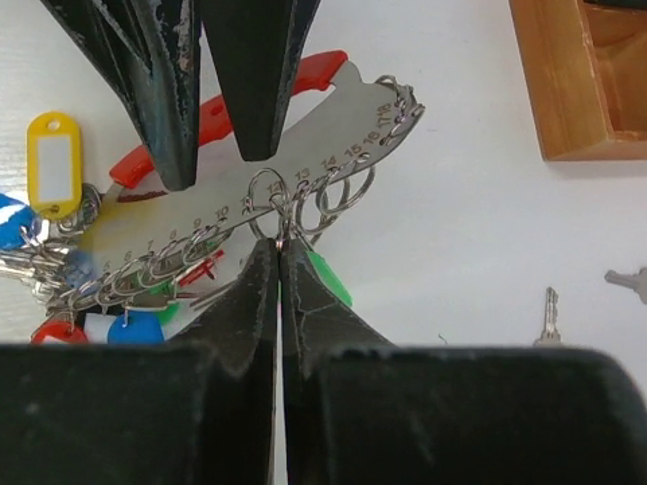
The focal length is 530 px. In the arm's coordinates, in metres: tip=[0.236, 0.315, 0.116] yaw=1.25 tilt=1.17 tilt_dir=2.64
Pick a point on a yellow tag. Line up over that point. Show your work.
Yellow tag: at (53, 133)
Going straight down, the gripper lands at: (193, 276)
Offset right in the picture ≈ -0.065 m
Offset up in the picture ≈ 0.057 m
Picture right, in the arm's axes = (cos(yaw), sin(yaw)) = (cos(1.25), sin(1.25)) = (0.315, 0.949)
Picture up, in the arm's axes = (-sin(yaw), cos(yaw)) = (-0.949, 0.315)
Move = offset right × picture right + offset up × picture up = -0.065 × (0.315, 0.949) + 0.057 × (-0.949, 0.315) = (-0.075, -0.044) m
Target = tip + move = (0.236, 0.315) + (-0.075, -0.044) = (0.161, 0.271) m
Length of the move = √((-0.075)² + (-0.044)²) = 0.087 m
Lined up already (within 0.02 m)? 0.087 ≥ 0.02, so no
